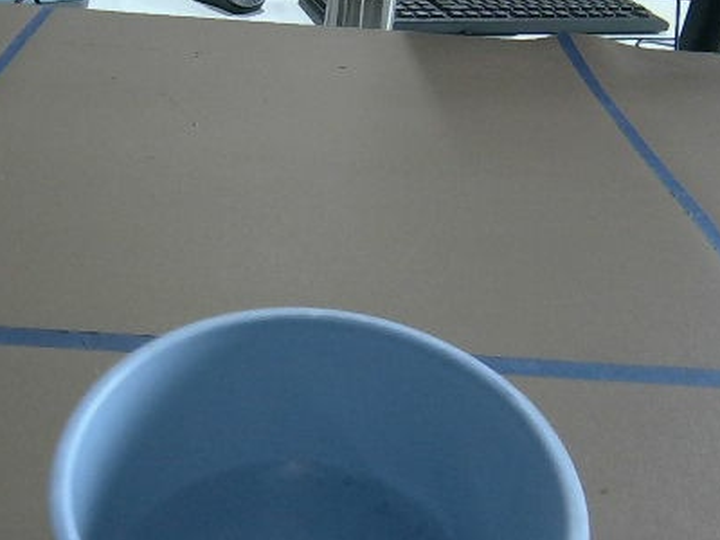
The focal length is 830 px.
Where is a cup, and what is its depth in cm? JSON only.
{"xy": [308, 504], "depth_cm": 17.5}
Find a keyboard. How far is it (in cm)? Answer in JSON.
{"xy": [443, 9], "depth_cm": 99.7}
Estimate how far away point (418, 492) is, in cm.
16.3
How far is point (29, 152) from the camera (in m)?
0.440
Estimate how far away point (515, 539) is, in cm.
13.9
